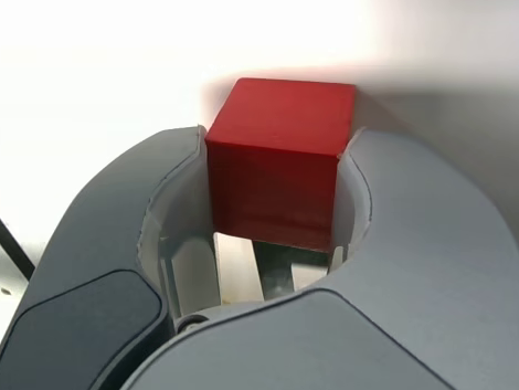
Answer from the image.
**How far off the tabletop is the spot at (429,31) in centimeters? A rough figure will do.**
0

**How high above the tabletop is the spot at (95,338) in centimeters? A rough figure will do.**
11

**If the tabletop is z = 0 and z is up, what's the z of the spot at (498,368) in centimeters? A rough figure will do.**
10

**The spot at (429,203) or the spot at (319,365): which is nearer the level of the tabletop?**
spot at (429,203)

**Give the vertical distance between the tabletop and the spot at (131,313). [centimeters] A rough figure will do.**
10

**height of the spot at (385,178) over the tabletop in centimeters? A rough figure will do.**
6

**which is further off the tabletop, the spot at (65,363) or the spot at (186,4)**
spot at (65,363)

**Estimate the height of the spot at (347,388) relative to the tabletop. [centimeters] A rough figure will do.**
11

